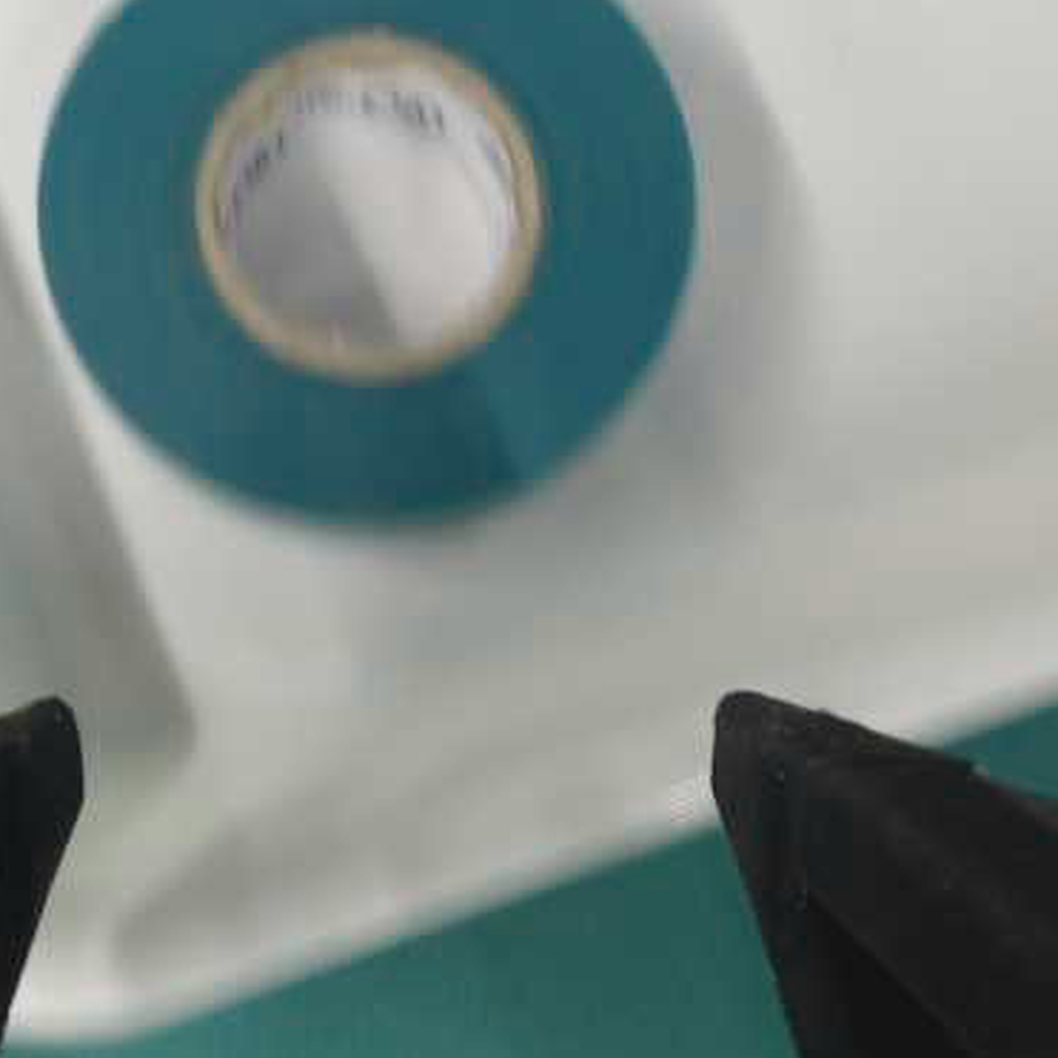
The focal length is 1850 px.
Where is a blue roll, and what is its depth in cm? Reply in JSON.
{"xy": [443, 440], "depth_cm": 20.0}
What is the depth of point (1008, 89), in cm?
22.4
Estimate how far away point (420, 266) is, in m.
0.210
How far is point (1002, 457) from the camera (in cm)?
22.2
